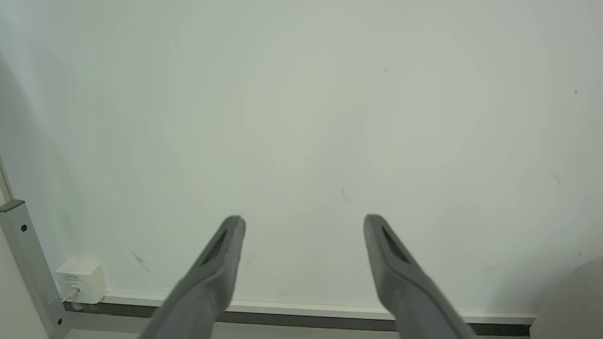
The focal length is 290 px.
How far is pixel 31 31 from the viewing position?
530 mm

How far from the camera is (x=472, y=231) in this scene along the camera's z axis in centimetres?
62.8

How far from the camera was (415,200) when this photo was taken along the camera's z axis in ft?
1.997

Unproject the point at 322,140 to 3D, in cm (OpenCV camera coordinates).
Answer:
(3.9, -5.5, 57.6)

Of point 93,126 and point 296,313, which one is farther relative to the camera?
point 296,313

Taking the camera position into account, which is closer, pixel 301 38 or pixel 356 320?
pixel 301 38

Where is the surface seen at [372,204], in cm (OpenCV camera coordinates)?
(14.9, 7.5, 61.3)

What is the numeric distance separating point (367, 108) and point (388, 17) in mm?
150

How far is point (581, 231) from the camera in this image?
2.038 ft

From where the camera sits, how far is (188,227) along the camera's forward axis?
63.8 cm

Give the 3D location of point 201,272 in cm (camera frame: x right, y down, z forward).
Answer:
(-2.8, 2.9, 7.9)

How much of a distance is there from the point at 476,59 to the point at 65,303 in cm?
104.3

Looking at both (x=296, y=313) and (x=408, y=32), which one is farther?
(x=296, y=313)

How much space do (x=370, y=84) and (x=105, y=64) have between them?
1.597 ft

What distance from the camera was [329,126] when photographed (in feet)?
1.866

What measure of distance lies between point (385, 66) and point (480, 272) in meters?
0.514

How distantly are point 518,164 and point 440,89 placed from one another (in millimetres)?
226

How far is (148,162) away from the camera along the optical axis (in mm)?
596

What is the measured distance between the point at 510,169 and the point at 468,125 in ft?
0.439

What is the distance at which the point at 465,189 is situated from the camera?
0.599 metres

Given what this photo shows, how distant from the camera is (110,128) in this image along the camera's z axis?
0.578 meters
